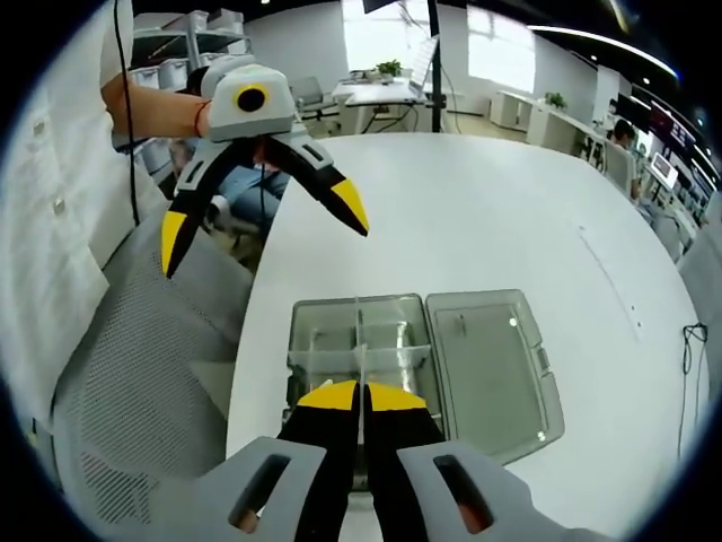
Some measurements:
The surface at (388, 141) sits 581 mm from the camera.
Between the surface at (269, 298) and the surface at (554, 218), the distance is 506 mm.
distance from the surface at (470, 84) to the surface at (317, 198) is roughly 5030 mm
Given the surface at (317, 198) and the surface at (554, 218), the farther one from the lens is the surface at (554, 218).
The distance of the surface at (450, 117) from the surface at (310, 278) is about 4324 mm.
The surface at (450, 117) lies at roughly 3242 mm from the camera.
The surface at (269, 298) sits 272 mm from the camera.
